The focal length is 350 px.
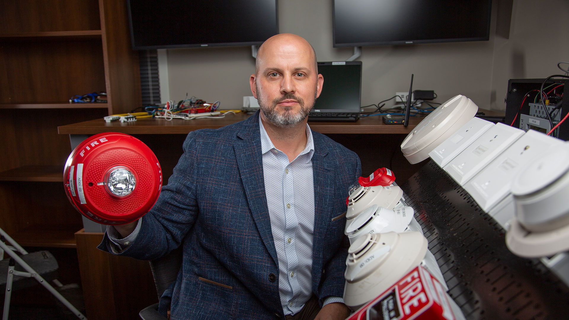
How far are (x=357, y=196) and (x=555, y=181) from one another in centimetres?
48

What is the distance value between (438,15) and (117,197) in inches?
75.3

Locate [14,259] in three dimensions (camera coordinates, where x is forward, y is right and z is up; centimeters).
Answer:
(176, -135, -50)

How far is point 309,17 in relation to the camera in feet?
7.14

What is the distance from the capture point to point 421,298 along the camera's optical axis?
16.9 inches

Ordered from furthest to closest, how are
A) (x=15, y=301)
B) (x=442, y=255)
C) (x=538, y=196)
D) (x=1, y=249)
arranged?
(x=15, y=301) > (x=1, y=249) > (x=442, y=255) > (x=538, y=196)

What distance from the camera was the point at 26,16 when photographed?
2248 millimetres

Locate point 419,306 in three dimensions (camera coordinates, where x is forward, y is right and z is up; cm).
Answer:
(43, 16, -18)

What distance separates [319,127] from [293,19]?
0.91 meters

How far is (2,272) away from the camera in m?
1.77

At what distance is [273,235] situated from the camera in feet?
3.89

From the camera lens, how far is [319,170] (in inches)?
49.2

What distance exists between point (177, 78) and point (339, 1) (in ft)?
3.77

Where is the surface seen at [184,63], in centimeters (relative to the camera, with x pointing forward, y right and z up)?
(235, -66, 64)

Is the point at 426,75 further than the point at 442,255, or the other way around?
the point at 426,75

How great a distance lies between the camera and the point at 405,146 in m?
0.96

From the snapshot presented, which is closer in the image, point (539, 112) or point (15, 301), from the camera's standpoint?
point (539, 112)

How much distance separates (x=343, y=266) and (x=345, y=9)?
1.48 meters

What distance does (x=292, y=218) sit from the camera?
1.18 meters

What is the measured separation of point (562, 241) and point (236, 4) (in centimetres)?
206

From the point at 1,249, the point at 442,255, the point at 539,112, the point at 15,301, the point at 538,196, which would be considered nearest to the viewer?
the point at 538,196

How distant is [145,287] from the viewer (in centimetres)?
191

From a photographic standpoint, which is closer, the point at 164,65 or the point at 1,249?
the point at 1,249
